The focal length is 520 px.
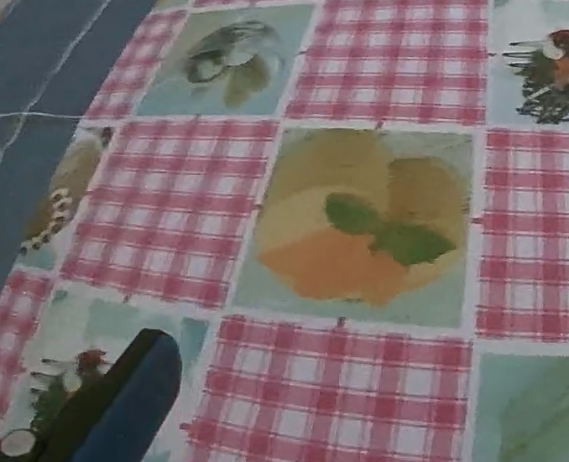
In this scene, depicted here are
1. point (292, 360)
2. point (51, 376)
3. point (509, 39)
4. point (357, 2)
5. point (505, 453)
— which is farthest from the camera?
point (357, 2)

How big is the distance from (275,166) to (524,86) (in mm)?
160

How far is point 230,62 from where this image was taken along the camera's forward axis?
0.36m

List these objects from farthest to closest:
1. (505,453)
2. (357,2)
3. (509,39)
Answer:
(357,2) > (509,39) > (505,453)

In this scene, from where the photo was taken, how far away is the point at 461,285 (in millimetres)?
234

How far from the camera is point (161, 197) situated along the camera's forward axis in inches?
12.46

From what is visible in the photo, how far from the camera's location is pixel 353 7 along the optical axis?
35.7 cm

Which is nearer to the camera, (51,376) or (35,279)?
(51,376)

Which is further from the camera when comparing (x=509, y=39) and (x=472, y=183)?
(x=509, y=39)

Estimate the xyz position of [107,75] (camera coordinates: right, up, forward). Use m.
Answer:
(-0.154, 0.126, 0.404)

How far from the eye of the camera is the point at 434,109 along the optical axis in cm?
29.2

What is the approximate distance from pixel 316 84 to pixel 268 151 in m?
0.06

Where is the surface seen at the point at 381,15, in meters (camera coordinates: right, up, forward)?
(0.066, 0.156, 0.345)

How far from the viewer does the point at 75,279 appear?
30.4 centimetres

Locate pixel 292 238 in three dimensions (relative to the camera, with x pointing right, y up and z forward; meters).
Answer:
(0.004, -0.004, 0.275)

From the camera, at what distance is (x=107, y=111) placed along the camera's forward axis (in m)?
0.38

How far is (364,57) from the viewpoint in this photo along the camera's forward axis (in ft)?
1.08

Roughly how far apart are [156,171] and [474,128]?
201 millimetres

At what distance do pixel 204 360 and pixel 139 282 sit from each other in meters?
0.07

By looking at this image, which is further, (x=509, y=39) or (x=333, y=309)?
(x=509, y=39)

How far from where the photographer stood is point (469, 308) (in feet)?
0.75

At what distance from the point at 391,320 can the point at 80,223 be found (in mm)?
211

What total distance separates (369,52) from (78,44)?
291 millimetres
